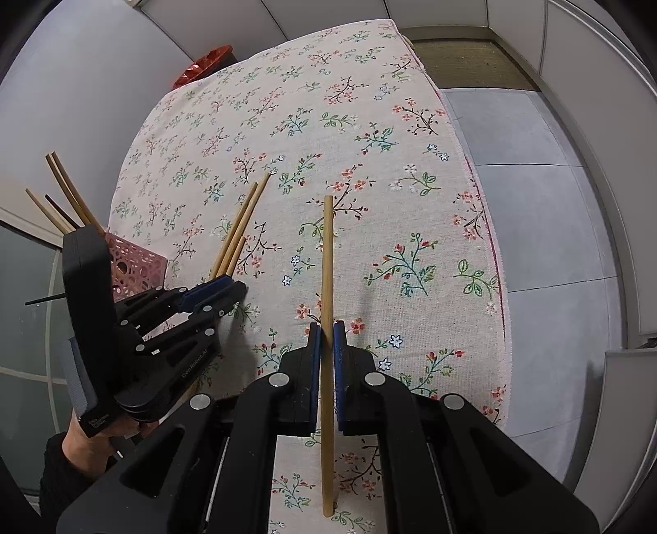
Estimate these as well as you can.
the single chopstick located at (327, 288) depth estimate ... 134 mm
line length the single chopstick located at (327, 288) to the spot at (291, 106) ... 255 mm
the flowered cloth located at (349, 123) distance from lens ... 228 mm
the spot at (410, 258) camera depth ... 171 mm
distance from camera to the spot at (467, 326) ... 144 mm
the flowered cloth located at (349, 123) → the spot at (410, 258) length ... 155 mm
the spot at (412, 119) camera distance ... 201 mm
